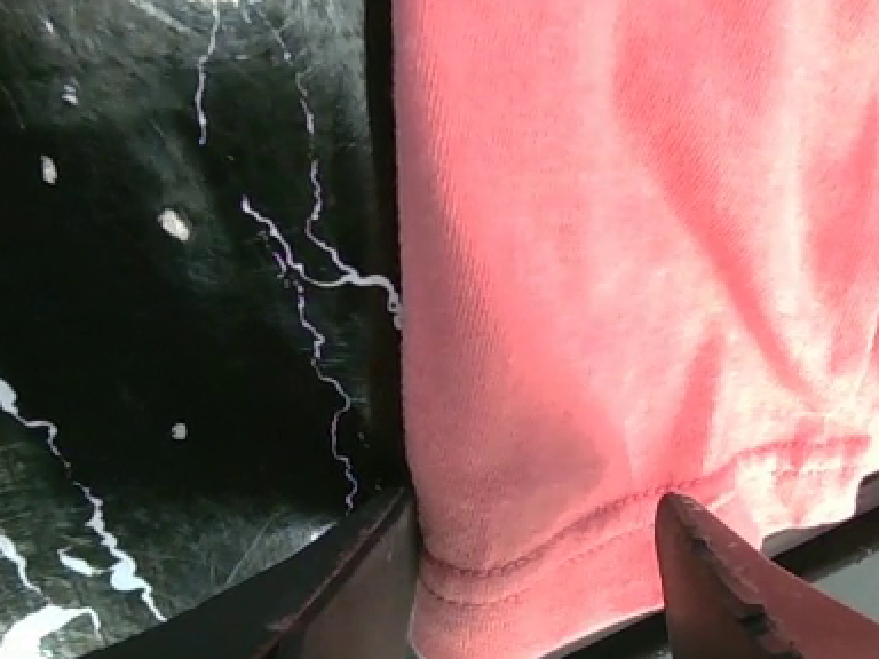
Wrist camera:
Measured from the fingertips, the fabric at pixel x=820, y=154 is 0.079m away.
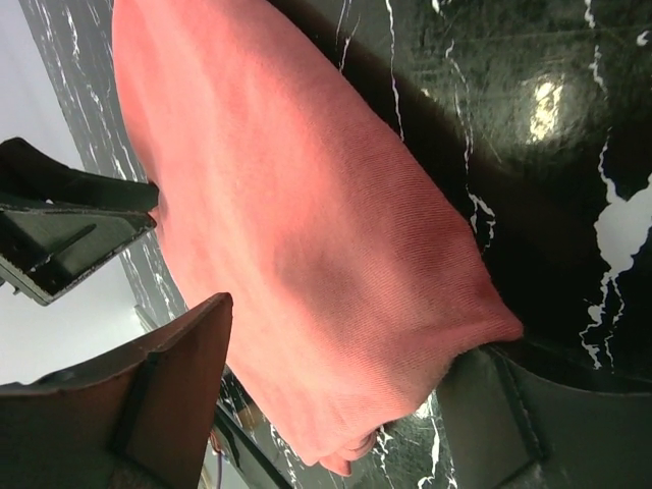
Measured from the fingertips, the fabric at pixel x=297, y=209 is 0.036m away.
